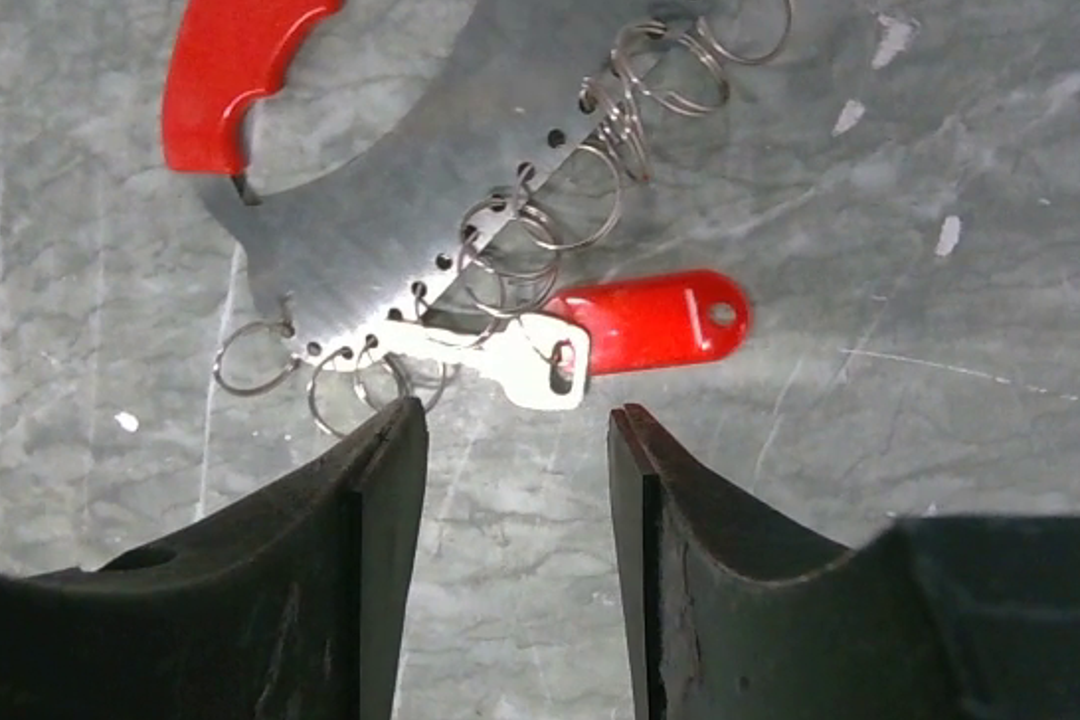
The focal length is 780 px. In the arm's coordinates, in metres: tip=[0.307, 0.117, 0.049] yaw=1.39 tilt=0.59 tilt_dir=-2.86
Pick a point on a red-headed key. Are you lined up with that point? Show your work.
Red-headed key: at (671, 319)
Going straight down, the gripper lands at: (578, 341)
Error right in the picture ≈ 0.021 m
Error up in the picture ≈ 0.008 m
Picture right, in the arm's axes = (cos(yaw), sin(yaw)) = (cos(1.39), sin(1.39)) = (0.180, 0.984)
Picture up, in the arm's axes = (-sin(yaw), cos(yaw)) = (-0.984, 0.180)
Move = error right × picture right + error up × picture up = 0.021 × (0.180, 0.984) + 0.008 × (-0.984, 0.180) = (-0.004, 0.022) m
Goal = tip + move = (0.307, 0.117) + (-0.004, 0.022) = (0.303, 0.139) m
Length of the move = √((-0.004)² + 0.022²) = 0.022 m
Lined up (within 0.02 m)? 0.022 ≥ 0.02, so no
